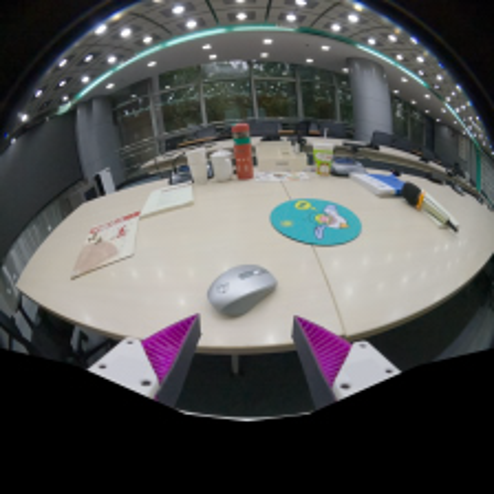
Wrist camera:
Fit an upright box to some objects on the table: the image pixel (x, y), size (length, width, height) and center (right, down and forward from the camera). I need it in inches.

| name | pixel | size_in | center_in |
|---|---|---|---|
| silver computer mouse | [239, 290] | [3.4, 2.1, 1.4] | [-0.3, 2.4, 10.2] |

